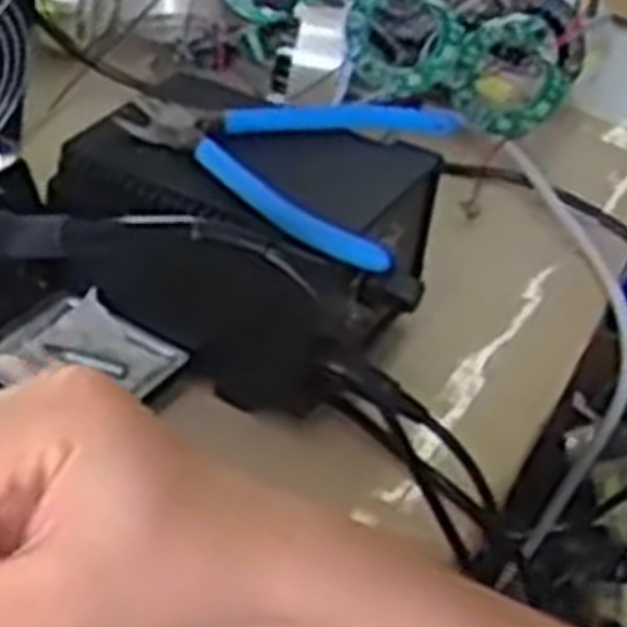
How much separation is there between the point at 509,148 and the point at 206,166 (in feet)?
0.855

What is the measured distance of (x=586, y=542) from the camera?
1090mm

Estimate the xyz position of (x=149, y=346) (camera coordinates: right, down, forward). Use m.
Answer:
(-0.071, 0.014, 0.583)

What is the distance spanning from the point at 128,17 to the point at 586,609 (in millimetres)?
572

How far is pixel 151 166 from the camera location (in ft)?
1.860

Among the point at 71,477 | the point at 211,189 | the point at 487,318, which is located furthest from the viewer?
the point at 487,318

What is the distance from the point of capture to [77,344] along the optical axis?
573 millimetres

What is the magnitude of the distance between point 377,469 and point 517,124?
27.2cm

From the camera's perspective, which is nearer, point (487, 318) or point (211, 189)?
point (211, 189)

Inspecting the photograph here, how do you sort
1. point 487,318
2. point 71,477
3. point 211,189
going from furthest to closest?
point 487,318
point 211,189
point 71,477

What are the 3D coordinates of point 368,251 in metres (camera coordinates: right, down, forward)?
(0.021, -0.024, 0.521)

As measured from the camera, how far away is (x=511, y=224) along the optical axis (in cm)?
74.2

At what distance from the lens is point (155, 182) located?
563mm

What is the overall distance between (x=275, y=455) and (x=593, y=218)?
26.5cm

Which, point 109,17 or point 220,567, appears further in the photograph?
point 109,17

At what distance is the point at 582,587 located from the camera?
3.508 feet

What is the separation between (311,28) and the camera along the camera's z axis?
0.757 meters

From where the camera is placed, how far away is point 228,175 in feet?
1.832

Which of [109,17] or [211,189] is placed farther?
[109,17]

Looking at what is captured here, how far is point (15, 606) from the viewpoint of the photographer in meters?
0.367

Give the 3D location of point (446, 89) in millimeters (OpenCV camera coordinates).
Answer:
(73, -125, 759)

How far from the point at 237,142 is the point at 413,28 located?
279mm

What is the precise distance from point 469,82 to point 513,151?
4.6 centimetres
